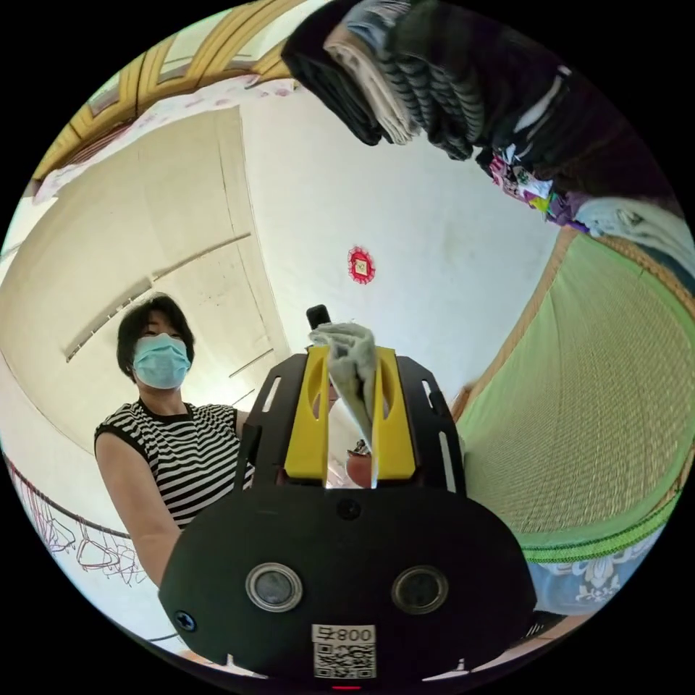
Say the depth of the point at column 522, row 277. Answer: 24.1 inches
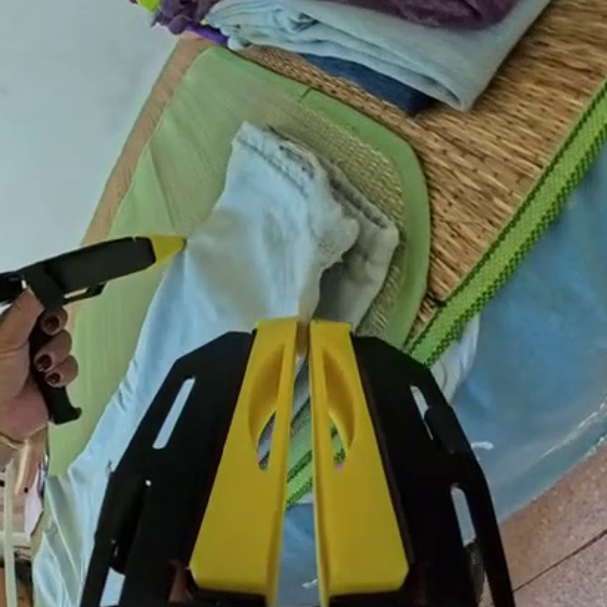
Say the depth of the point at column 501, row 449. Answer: 7.0 inches
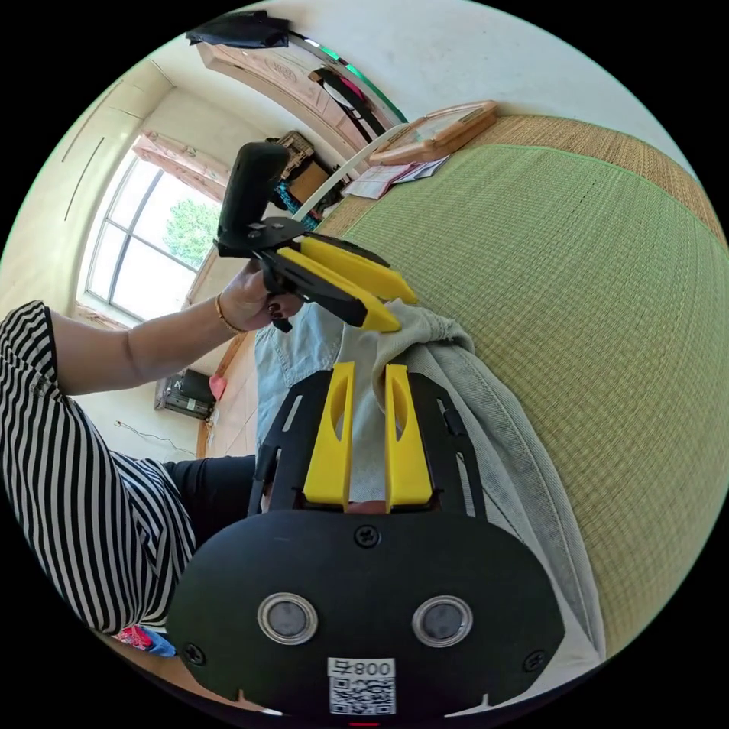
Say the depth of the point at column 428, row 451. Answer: 2.8 inches
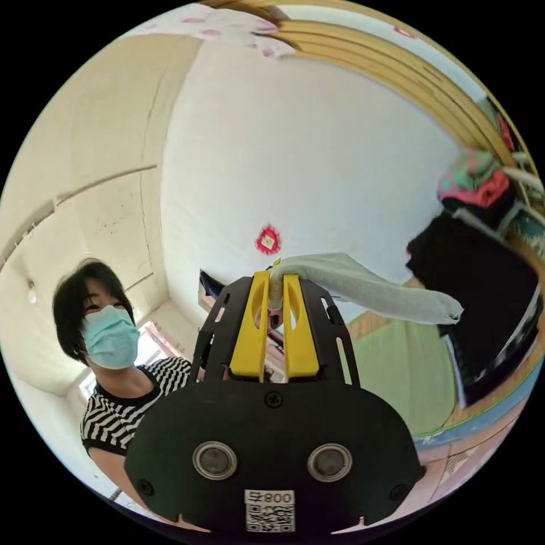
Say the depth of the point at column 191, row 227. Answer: 57.4 inches
